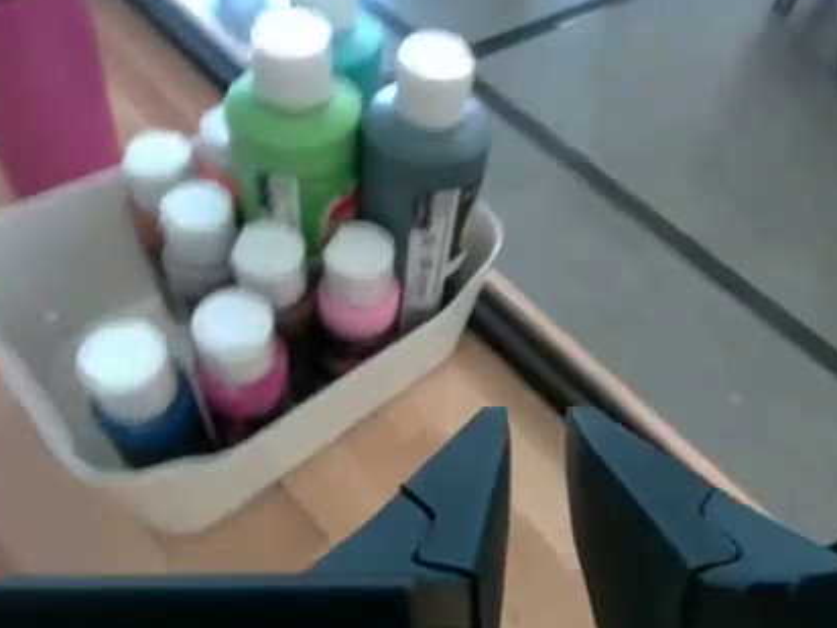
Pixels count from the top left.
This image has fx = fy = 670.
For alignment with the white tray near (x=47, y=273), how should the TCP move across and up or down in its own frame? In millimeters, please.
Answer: Left 206 millimeters / down 24 millimeters.
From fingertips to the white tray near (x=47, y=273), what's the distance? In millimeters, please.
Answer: 278 millimeters.
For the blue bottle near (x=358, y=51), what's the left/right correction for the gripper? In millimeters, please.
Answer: Left 64 millimeters.
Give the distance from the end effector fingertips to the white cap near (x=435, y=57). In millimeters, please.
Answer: 166 millimeters.
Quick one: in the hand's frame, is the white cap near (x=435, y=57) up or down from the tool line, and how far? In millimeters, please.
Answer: Up 63 millimeters.
